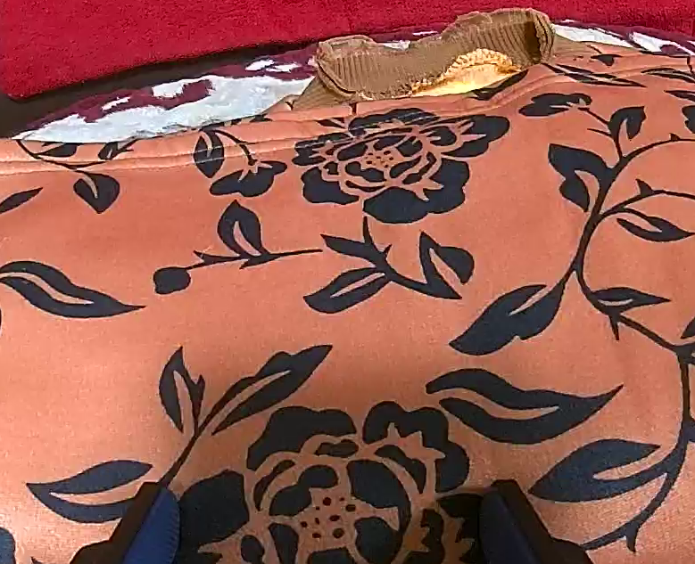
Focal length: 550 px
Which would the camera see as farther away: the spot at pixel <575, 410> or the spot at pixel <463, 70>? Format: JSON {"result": "spot at pixel <463, 70>"}
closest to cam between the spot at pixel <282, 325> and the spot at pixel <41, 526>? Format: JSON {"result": "spot at pixel <41, 526>"}
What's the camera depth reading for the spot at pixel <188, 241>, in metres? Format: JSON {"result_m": 0.171}
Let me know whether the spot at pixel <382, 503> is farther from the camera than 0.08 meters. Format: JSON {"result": true}
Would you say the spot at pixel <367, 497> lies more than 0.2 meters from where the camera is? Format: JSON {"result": false}
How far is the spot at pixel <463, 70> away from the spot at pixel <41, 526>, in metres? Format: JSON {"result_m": 0.248}
